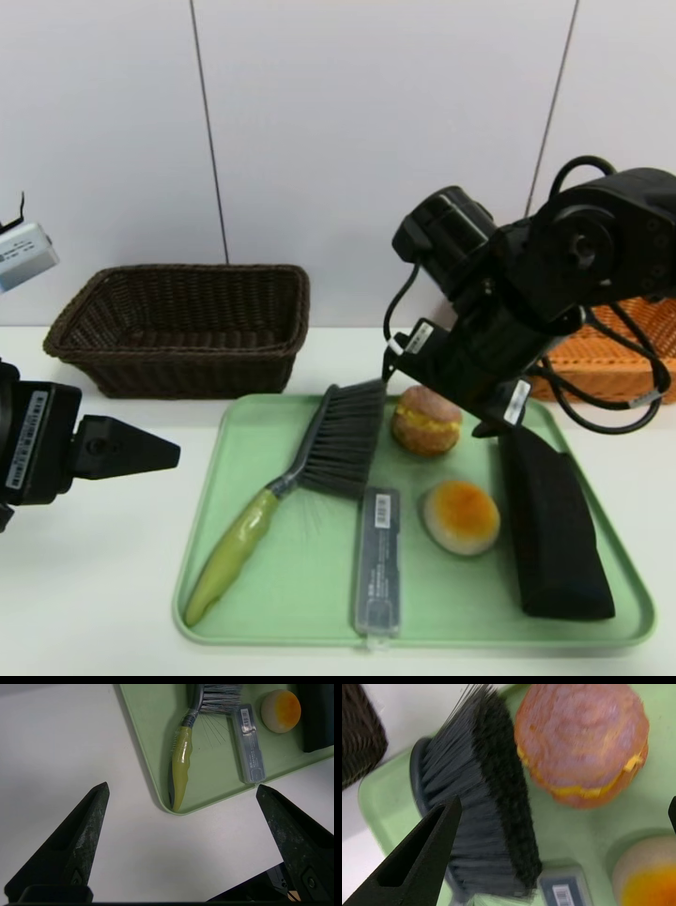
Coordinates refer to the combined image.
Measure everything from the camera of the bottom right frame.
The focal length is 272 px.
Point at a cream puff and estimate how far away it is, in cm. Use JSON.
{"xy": [582, 734], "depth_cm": 12.4}
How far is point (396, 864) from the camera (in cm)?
8.2
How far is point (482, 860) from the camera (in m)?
0.18
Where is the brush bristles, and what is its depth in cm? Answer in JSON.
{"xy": [480, 802], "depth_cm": 16.6}
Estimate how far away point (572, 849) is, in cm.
20.8
